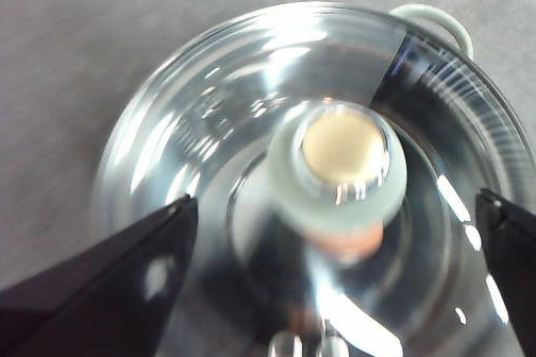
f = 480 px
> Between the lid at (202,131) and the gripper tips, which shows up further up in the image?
The lid at (202,131) is further up in the image.
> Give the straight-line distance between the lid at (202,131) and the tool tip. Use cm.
Looks like 19.4cm.
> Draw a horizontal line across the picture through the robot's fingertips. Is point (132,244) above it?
No.
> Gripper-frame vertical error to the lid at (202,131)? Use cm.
The gripper should go 4.8cm down.
